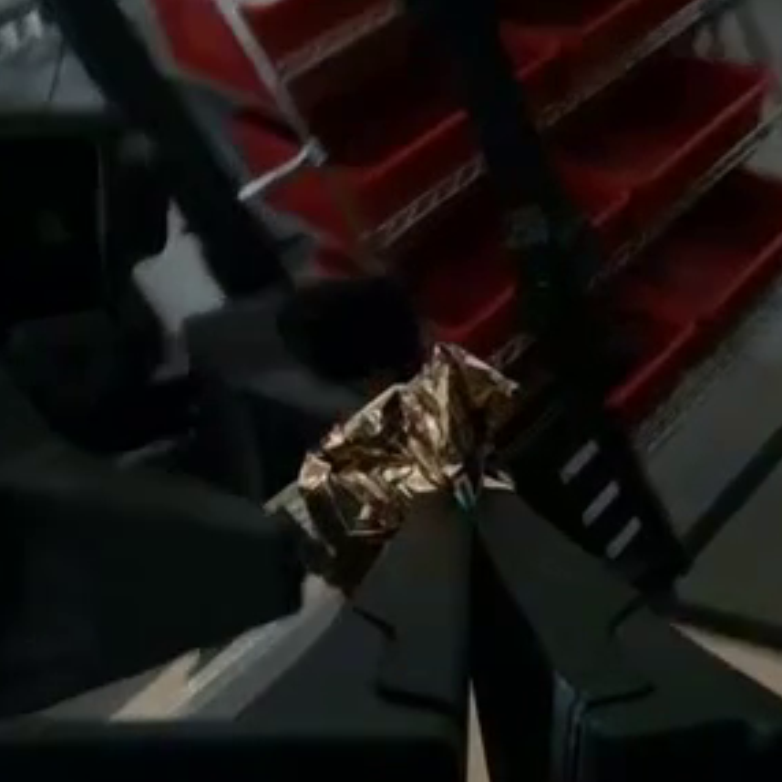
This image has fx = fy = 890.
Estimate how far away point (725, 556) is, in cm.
184.8
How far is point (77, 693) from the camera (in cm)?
12.9
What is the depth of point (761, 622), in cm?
46.8
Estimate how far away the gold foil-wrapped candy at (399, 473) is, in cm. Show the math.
Actual size ≈ 3.1 cm
Edge pixels: (315, 540), (512, 384)
Apparent size = √((512 − 315)² + (540 − 384)²) = 251 px
Depth = focal length × actual size ÷ apparent size = 890 × 3.1 ÷ 251 = 11.0 cm
